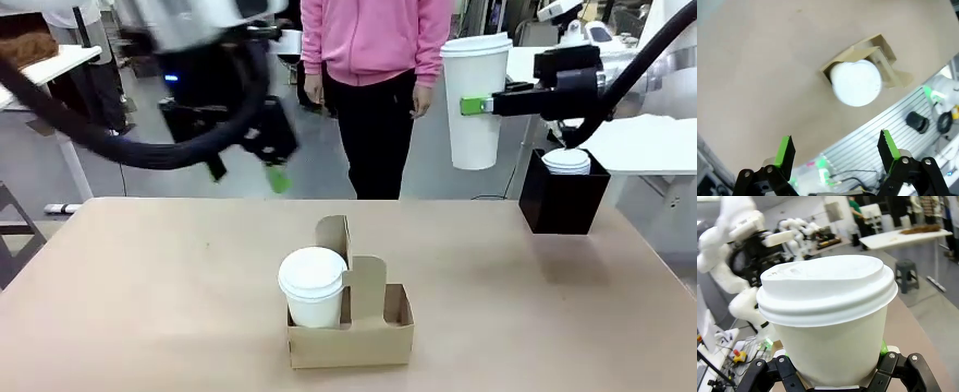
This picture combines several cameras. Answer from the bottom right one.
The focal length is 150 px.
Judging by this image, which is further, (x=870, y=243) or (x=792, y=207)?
(x=792, y=207)

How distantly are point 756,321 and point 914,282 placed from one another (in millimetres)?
2144

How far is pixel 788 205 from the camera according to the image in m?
5.269

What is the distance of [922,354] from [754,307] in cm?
82.2

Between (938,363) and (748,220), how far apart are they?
673 millimetres

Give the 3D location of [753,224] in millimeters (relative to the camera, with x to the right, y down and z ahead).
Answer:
(-177, -173, 294)

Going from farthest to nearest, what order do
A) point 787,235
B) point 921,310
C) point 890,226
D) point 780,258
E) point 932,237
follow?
point 890,226 → point 921,310 → point 932,237 → point 780,258 → point 787,235

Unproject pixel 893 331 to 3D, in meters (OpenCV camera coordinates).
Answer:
(0.252, 0.132, 0.524)

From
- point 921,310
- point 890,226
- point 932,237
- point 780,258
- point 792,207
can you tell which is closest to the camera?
point 780,258

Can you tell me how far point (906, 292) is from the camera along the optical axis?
1.985 m

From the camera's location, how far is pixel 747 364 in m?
0.796

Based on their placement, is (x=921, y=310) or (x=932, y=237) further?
(x=921, y=310)

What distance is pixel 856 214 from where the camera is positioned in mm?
3685

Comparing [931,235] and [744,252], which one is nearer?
[744,252]

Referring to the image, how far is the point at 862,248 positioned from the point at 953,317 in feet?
11.526

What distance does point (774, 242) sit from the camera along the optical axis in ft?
0.998

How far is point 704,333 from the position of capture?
0.635m

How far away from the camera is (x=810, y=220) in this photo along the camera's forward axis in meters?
5.648

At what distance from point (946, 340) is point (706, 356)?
2145 mm

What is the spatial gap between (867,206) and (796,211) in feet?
9.761

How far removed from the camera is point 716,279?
0.658 m

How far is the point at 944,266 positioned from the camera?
2.128 m

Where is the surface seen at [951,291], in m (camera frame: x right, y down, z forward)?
(1.745, -0.085, 1.587)
